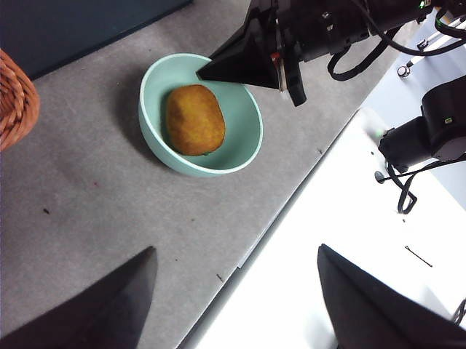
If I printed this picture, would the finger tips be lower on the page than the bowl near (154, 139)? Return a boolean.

True

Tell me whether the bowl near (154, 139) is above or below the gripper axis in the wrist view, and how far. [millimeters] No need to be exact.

Up by 5 mm

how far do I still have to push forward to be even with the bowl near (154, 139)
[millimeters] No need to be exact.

Roughly 155 mm

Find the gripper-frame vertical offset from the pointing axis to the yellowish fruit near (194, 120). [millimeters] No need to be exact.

Up by 13 mm

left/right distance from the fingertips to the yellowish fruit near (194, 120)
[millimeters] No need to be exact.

Left by 41 mm

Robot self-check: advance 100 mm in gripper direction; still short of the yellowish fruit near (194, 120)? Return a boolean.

True

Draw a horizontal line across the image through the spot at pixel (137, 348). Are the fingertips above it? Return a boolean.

True

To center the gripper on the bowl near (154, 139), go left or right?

Left

